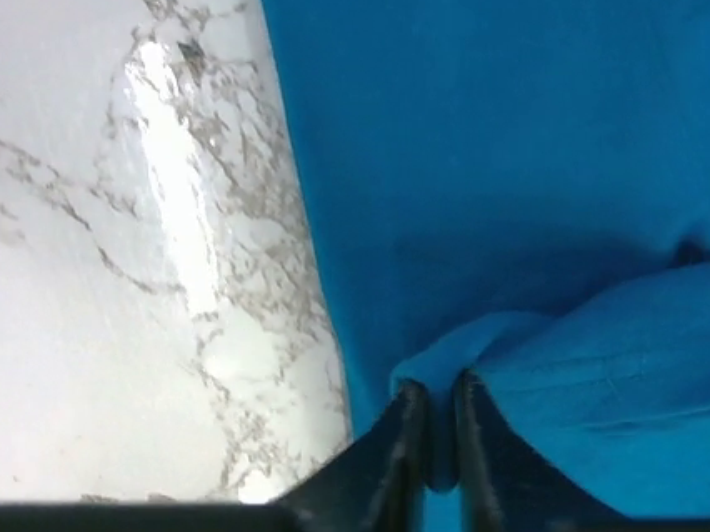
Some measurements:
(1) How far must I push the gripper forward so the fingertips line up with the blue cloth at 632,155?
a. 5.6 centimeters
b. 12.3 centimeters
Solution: a. 5.6 centimeters
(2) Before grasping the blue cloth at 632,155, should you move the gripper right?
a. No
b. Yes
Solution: b. Yes
